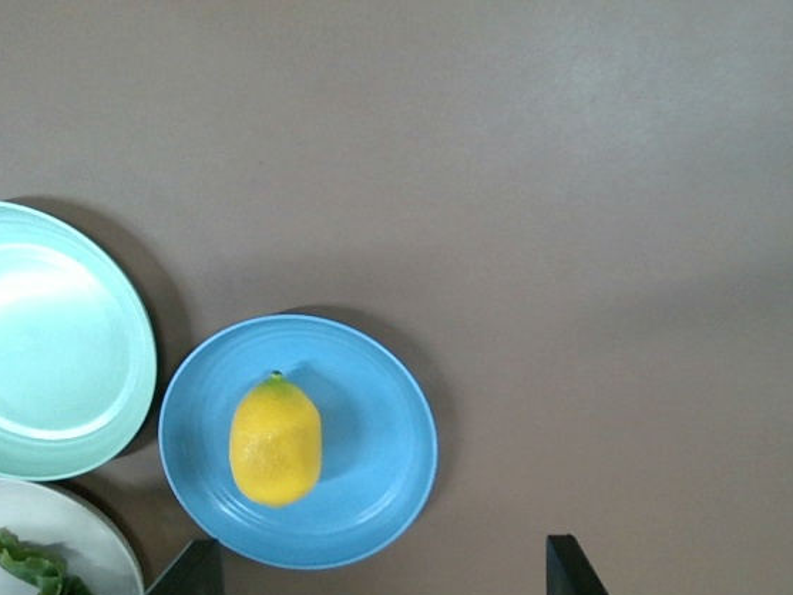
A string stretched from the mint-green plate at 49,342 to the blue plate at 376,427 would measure 24.1cm.
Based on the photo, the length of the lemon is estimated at 9.0cm.
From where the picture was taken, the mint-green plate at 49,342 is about 38.9cm away.
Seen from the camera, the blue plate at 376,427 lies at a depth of 39.9cm.
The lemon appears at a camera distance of 34.9cm.
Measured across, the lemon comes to 5.9cm.
